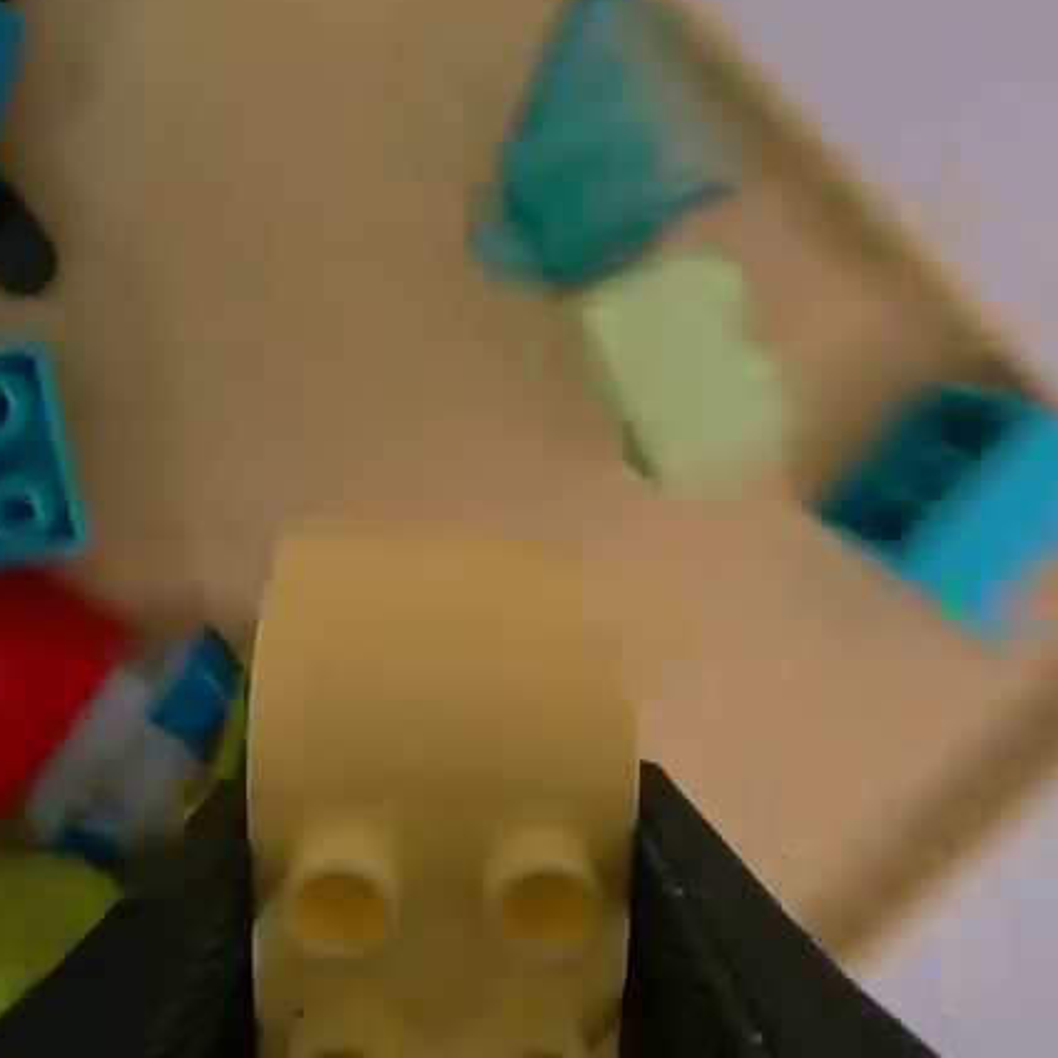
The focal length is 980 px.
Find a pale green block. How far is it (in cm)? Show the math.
Position in the image: (698, 392)
Edge pixels: (643, 265), (732, 478)
Span in the image = √((732 − 643)² + (478 − 265)²) = 231 px
True span ≈ 3.3 cm
Distance = focal length × true span / span in the image = 980 × 3.3 / 231 = 14.0 cm
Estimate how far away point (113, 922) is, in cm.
6.4
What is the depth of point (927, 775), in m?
0.183
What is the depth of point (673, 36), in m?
0.150
